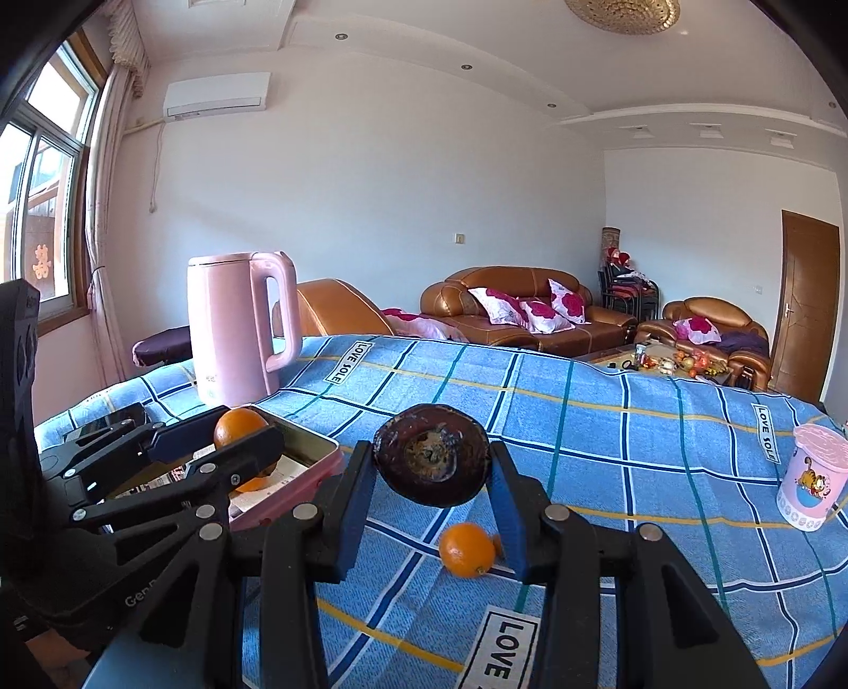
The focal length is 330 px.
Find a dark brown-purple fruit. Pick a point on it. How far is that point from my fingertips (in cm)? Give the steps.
Where the fingertips would meet: at (430, 454), depth ≈ 12.9 cm
Dark brown-purple fruit: at (430, 461), depth ≈ 10.5 cm
Ahead = object depth − fingertip depth = 10.5 − 12.9 = -2.4 cm
Right of the fingertips ≈ 0.0 cm
Down from the fingertips ≈ -0.4 cm
Total distance = √(ahead² + right² + down²) = √((-2.4)² + 0.0² + (-0.4)²) = 2.4 cm
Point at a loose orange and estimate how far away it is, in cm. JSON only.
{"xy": [467, 548], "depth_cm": 17.7}
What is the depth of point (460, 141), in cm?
244.6
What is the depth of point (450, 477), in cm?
10.3
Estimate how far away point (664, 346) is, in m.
2.120
